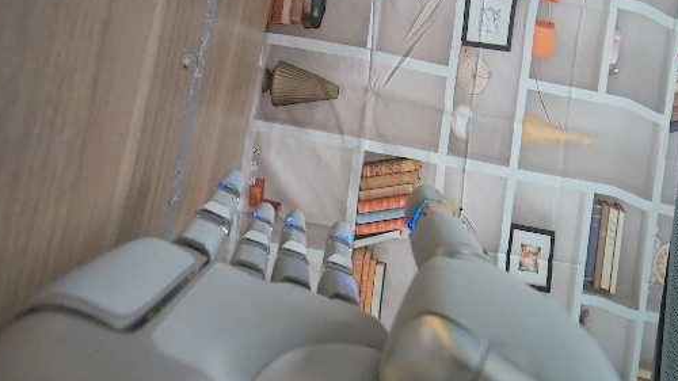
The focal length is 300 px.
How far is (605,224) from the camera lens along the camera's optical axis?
0.636m

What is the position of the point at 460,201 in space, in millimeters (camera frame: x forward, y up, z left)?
(583, -21, -221)

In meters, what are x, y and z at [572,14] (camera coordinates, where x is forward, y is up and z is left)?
(0.643, 0.305, -0.439)

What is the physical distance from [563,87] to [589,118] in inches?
3.00

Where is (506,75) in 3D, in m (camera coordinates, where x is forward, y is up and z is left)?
(0.613, 0.196, -0.309)

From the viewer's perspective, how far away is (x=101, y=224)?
0.153 metres

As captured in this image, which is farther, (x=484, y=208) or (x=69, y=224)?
(x=484, y=208)

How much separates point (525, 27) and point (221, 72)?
58.1 cm

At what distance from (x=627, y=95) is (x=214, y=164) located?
2.556ft

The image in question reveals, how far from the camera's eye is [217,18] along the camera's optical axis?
0.293m

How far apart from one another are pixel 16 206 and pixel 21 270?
0.025 m

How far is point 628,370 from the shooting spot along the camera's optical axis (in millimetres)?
634

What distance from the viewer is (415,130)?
1.888 ft

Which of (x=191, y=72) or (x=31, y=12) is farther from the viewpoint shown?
(x=191, y=72)

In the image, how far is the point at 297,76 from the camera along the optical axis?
54.5cm

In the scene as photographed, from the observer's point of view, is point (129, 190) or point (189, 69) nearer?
point (129, 190)

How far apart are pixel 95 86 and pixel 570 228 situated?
748mm

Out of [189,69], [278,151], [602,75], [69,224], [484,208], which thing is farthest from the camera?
[602,75]

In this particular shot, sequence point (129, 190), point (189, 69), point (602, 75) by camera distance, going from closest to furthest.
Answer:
point (129, 190), point (189, 69), point (602, 75)

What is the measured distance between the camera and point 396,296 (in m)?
0.553

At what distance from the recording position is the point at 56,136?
11.6 cm

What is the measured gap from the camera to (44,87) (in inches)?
4.27

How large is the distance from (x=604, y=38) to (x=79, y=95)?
0.843 metres
